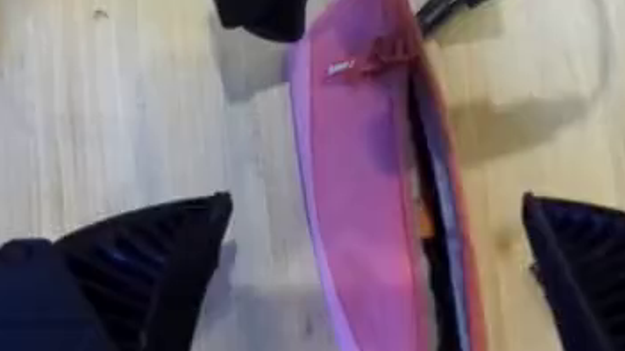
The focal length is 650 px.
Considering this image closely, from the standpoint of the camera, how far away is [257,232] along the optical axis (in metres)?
0.386

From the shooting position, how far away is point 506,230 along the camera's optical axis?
0.403m

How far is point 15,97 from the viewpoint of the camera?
0.377 meters

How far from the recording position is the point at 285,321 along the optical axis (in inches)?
15.08

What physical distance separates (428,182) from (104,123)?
191mm

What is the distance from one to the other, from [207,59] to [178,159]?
0.202 feet

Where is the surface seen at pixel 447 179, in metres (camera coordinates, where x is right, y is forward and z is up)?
(0.063, 0.298, -0.002)

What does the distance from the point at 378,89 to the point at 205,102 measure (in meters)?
0.118

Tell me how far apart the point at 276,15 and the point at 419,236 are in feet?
0.403

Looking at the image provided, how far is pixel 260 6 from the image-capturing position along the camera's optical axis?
282 mm

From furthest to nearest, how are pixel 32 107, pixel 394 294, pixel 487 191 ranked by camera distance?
pixel 487 191, pixel 32 107, pixel 394 294

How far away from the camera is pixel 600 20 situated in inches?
16.79

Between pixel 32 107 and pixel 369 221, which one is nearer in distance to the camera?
pixel 369 221

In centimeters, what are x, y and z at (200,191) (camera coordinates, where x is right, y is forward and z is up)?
(-6.4, 38.4, -0.9)

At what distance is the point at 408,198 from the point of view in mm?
309

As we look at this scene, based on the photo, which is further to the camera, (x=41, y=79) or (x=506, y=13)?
(x=506, y=13)

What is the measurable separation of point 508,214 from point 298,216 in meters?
0.133

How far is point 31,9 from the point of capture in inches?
15.06

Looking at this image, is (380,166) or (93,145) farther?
(93,145)

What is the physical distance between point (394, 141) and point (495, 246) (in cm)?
13.3

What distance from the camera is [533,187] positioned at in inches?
16.08

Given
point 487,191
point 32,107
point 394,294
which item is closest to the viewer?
point 394,294

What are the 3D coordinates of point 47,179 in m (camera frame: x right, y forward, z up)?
(-0.146, 0.375, -0.002)
